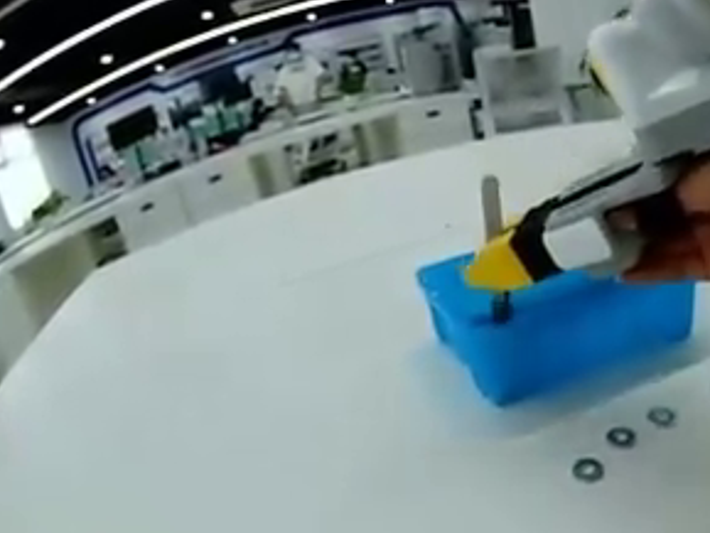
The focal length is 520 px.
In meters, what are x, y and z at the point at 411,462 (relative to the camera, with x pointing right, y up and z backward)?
(0.029, -0.105, -0.263)

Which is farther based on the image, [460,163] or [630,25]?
[460,163]

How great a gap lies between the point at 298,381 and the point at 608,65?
0.961 ft

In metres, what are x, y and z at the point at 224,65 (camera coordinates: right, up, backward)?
(-1.554, 2.370, -5.583)

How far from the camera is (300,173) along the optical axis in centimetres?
464.1

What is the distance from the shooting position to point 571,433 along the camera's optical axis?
24.6cm

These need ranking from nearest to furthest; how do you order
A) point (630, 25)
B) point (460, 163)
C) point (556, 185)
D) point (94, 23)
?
point (630, 25) → point (556, 185) → point (460, 163) → point (94, 23)

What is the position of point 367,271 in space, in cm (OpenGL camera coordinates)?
(1.3, -0.5, -54.6)

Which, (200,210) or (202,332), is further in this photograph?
(200,210)

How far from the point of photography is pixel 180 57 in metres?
5.544

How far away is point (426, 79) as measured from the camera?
3269 millimetres

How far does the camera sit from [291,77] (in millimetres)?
5208

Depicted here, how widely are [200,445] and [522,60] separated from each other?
9.233ft

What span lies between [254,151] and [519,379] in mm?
2621

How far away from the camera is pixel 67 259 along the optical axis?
331.6cm

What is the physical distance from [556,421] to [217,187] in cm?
259.7

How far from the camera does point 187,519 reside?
271mm

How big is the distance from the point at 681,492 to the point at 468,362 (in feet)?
0.460

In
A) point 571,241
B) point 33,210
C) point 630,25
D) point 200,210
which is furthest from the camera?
point 33,210

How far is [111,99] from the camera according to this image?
5.576 m

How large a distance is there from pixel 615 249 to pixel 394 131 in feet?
8.678

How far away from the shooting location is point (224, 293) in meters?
0.618

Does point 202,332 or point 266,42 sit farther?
point 266,42
